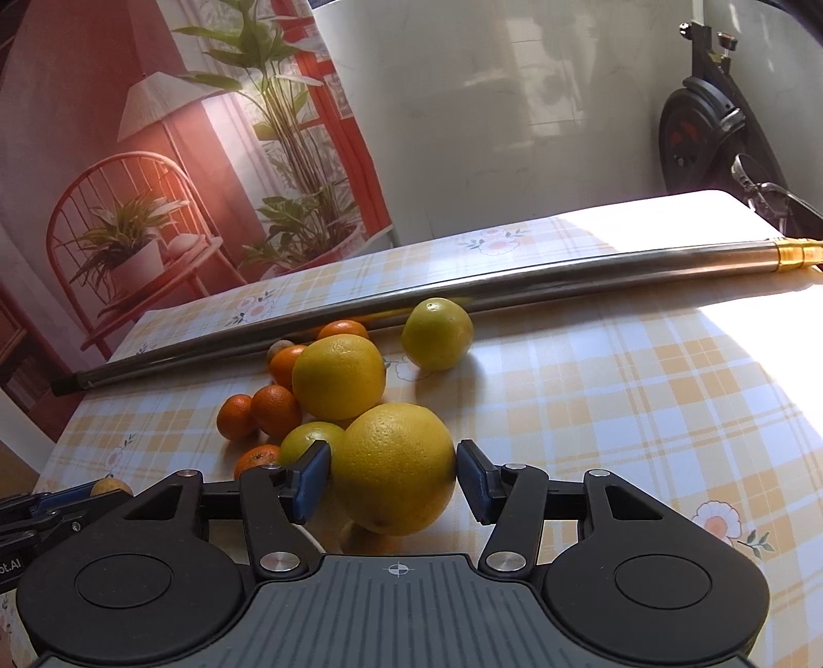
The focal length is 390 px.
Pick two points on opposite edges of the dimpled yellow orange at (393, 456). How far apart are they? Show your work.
Physical span: about 4.9 cm
Endpoints: (393, 402), (393, 536)
Apparent span = 536 - 402 = 134 px
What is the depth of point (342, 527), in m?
0.19
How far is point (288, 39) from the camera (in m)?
0.72
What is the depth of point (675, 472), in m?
0.15
